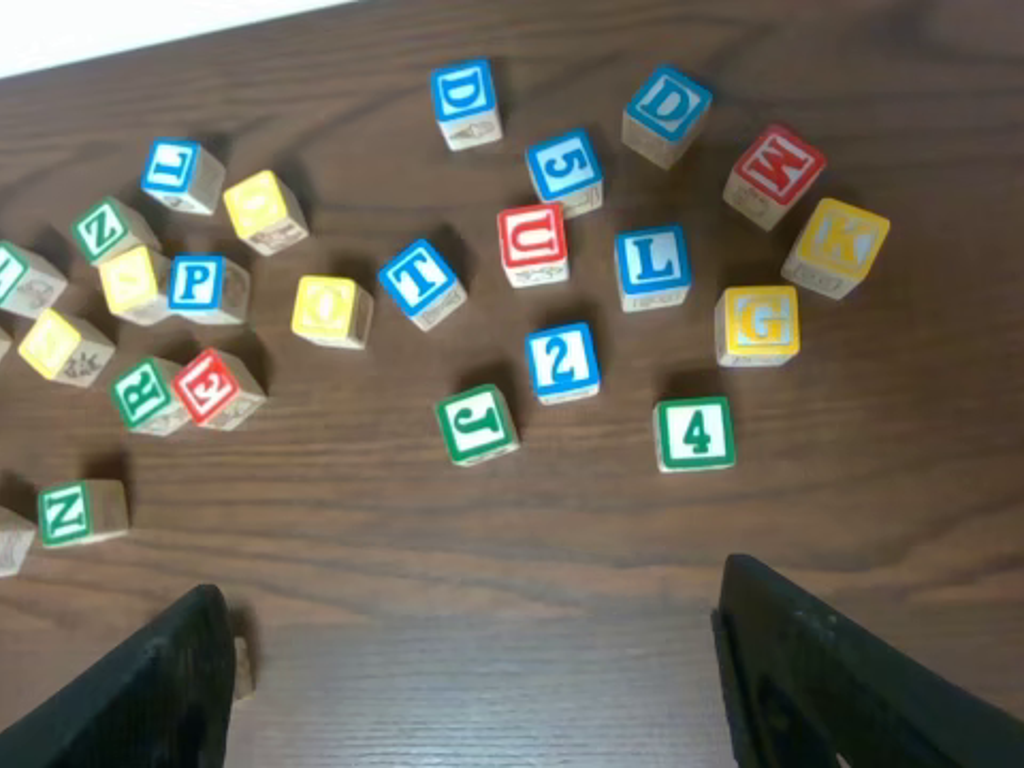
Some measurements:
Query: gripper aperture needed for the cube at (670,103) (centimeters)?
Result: 3.5 cm
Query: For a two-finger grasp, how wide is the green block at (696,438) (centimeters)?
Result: 3.2 cm
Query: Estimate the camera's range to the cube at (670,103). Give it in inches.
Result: 12.9 in
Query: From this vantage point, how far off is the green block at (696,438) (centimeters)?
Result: 30.0 cm
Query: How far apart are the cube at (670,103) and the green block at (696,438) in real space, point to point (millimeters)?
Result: 159 mm
